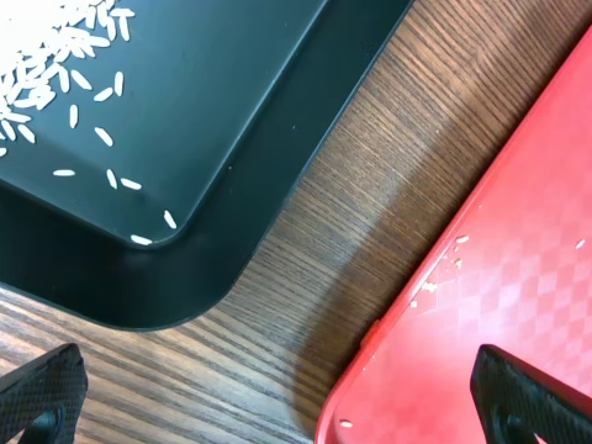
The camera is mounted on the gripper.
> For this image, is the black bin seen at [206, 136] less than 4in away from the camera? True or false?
false
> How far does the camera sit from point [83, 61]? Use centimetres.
12
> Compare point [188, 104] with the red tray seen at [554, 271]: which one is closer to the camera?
point [188, 104]
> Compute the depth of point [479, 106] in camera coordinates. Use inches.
7
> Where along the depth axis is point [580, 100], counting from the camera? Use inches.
7
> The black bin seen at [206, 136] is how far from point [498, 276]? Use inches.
6
